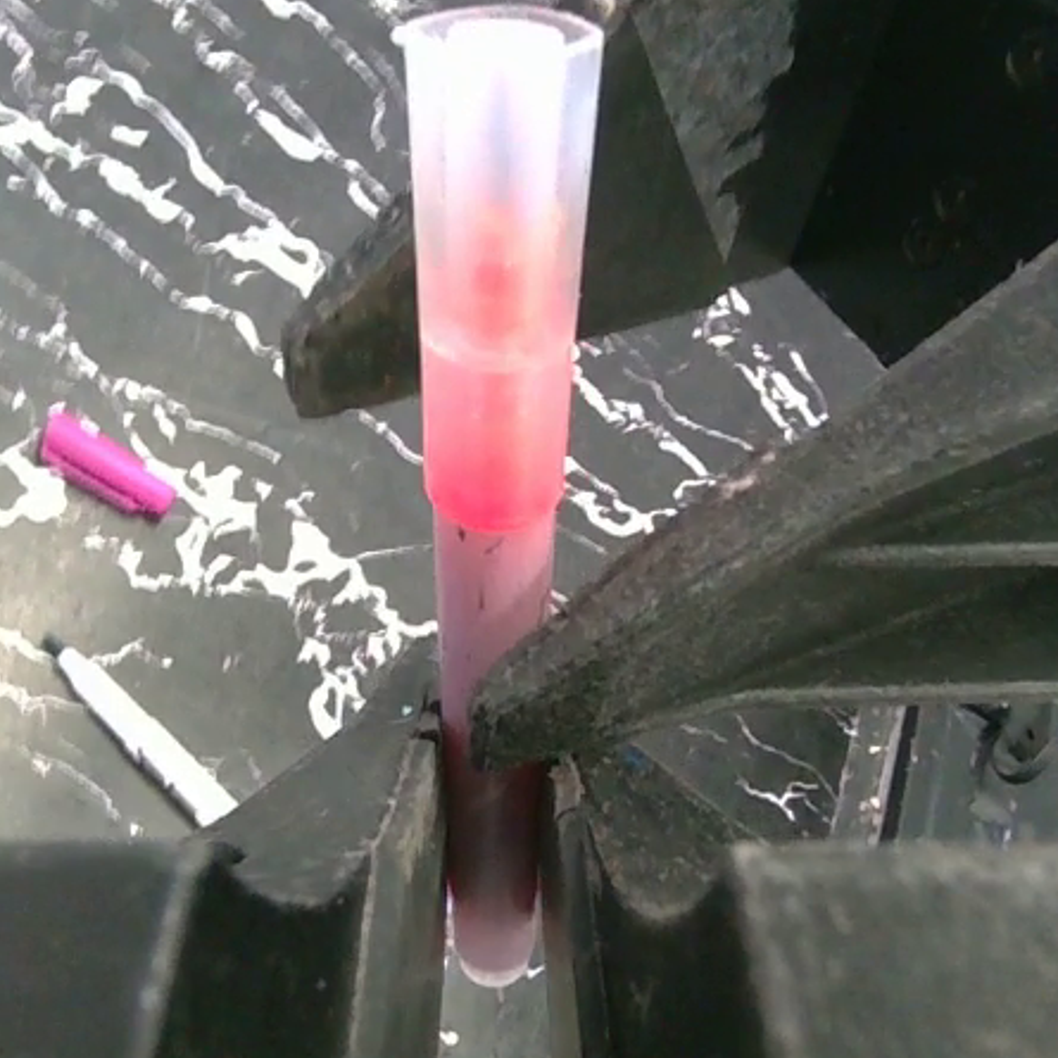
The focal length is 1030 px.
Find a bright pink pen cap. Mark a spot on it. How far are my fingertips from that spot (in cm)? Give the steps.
Where the fingertips would meet: pixel (492, 665), depth ~ 14.9 cm
Bright pink pen cap: pixel (77, 450), depth ~ 29.7 cm
Forward = object depth - fingertip depth = 29.7 - 14.9 = 14.8 cm
Right of the fingertips ~ -12.3 cm
Down from the fingertips ~ -4.4 cm
Total distance = sqrt(forward**2 + right**2 + down**2) = sqrt(14.8**2 + (-12.3)**2 + (-4.4)**2) = 19.7 cm
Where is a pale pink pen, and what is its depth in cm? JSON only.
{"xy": [502, 58], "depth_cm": 6.5}
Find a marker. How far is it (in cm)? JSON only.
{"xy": [167, 764], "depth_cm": 28.3}
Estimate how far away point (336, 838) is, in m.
0.08
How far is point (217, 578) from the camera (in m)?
0.32
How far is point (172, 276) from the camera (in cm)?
34.6
